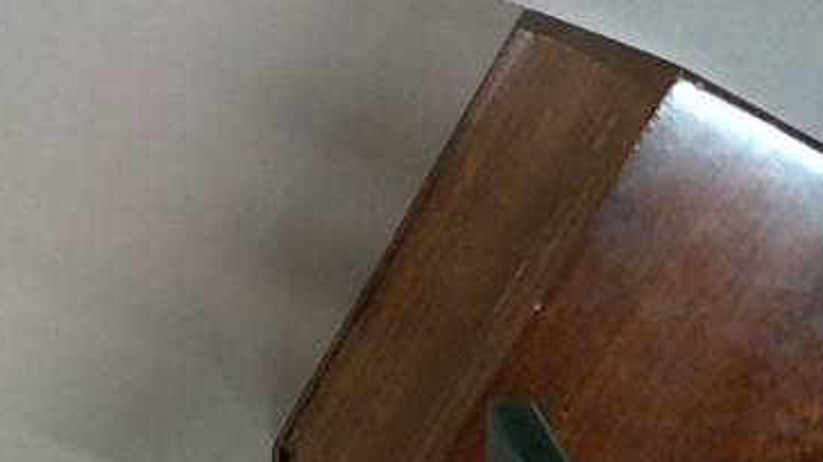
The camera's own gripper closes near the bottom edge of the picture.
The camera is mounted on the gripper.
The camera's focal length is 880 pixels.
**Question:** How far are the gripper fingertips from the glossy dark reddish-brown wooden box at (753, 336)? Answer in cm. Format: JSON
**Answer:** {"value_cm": 30.1}

